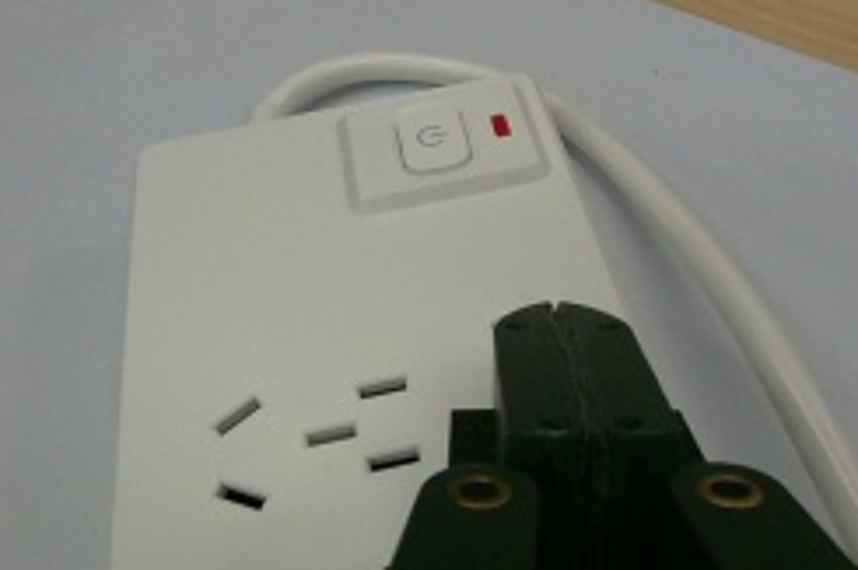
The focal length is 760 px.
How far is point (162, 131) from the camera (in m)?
0.200
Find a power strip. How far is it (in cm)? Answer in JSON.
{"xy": [351, 229], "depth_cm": 14.3}
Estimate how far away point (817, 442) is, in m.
0.124
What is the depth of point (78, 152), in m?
0.198
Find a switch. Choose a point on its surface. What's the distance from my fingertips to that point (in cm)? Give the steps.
Where the fingertips would meet: at (549, 365), depth ~ 11.2 cm
Switch: at (432, 127), depth ~ 15.4 cm
Forward = object depth - fingertip depth = 15.4 - 11.2 = 4.2 cm
Right of the fingertips ~ -2.0 cm
Down from the fingertips ~ -4.6 cm
Distance = sqrt(forward**2 + right**2 + down**2) = sqrt(4.2**2 + (-2.0)**2 + (-4.6)**2) = 6.5 cm
